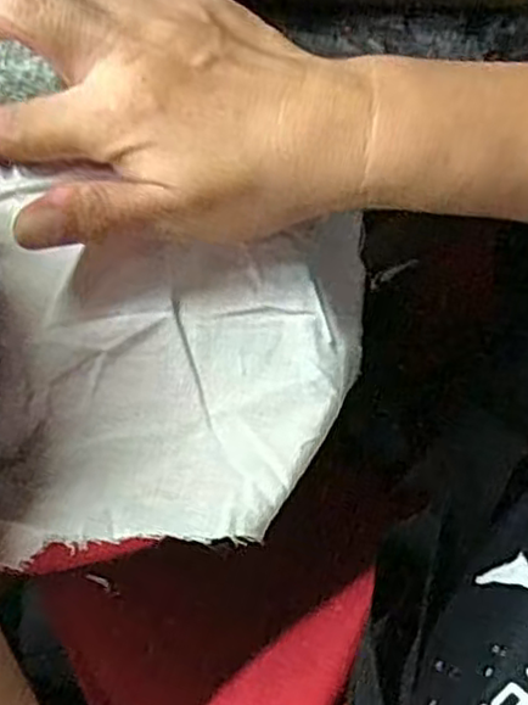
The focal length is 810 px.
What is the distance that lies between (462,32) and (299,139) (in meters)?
0.14

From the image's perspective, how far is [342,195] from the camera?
0.28 m

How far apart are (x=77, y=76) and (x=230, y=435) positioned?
0.449ft

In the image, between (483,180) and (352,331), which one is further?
(352,331)

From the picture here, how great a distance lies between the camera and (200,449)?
28.2 centimetres

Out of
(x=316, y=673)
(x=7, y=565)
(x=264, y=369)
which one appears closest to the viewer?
(x=7, y=565)

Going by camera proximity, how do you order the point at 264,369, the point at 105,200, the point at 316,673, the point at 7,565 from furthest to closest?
1. the point at 316,673
2. the point at 264,369
3. the point at 105,200
4. the point at 7,565

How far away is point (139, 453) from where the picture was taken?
0.919ft

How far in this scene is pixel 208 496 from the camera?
26.5cm

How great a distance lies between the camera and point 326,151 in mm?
274

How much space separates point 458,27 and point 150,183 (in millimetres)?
171

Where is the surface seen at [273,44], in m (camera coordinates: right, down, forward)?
(0.003, -0.109, 0.296)

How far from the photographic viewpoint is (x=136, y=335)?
0.29 meters

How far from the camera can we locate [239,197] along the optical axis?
0.28 metres

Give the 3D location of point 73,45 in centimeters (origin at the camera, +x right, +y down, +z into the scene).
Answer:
(-6.6, -10.5, 28.2)

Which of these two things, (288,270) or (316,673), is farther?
(316,673)

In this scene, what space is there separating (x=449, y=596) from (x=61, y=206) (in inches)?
9.28

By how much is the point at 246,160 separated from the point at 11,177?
9.5 cm

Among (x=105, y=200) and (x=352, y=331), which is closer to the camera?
(x=105, y=200)

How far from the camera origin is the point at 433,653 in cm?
34.2

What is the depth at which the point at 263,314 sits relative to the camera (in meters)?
0.31

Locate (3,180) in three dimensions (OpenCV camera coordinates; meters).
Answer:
(-0.099, -0.065, 0.305)

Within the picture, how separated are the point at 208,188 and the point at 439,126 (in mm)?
79
